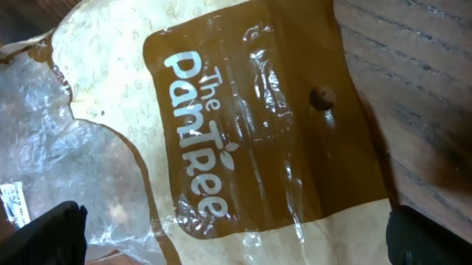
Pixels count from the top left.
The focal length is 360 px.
Question: Should the jaws be shifted right to match up with the packet @ column 171, row 115? Format: JSON
Answer: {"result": false}

Question: Homework: in the wrist camera image, how far above or below the gripper axis is the packet @ column 171, row 115, in centimetres? Format: JSON Count up as positive.
Answer: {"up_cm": 1.3}

Question: How far in front of the end effector tip, along its axis, is the packet @ column 171, row 115, in centimetres? Format: JSON
Answer: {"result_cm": 3.6}

